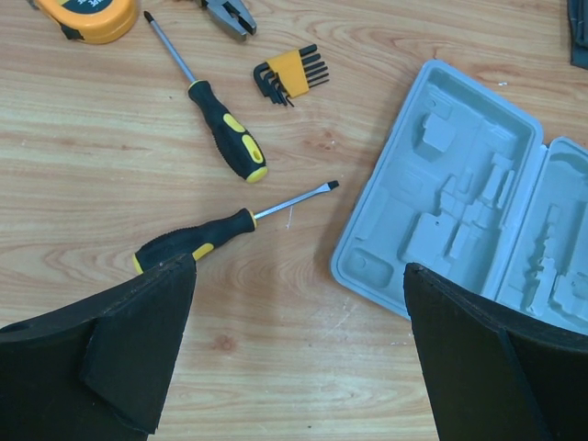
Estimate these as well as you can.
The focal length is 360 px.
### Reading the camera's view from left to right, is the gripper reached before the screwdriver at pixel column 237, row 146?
No

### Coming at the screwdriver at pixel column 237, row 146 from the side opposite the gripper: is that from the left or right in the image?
Left

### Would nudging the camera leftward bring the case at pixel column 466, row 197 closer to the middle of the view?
No

